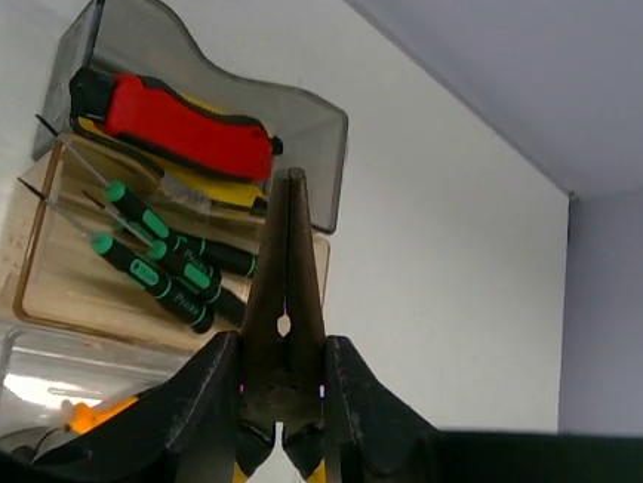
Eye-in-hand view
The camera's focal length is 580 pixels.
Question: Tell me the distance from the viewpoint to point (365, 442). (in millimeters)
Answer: 77 mm

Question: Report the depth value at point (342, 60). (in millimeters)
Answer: 469 mm

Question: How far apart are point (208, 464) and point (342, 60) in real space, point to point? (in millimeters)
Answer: 414 mm

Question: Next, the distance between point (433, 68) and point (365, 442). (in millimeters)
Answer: 538 mm

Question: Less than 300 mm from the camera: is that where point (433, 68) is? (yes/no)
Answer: No

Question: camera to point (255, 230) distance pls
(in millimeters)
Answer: 351 mm

